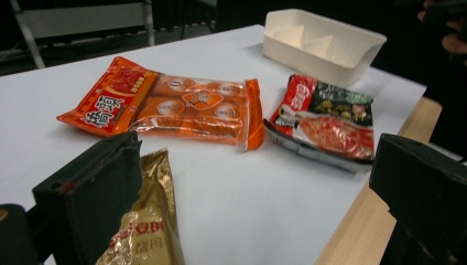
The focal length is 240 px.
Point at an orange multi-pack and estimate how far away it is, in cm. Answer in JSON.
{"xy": [147, 102], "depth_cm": 33.9}
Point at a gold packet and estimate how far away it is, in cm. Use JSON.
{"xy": [144, 243], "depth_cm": 18.8}
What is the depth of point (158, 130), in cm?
30.9
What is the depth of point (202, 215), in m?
0.235
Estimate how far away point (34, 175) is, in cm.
24.4
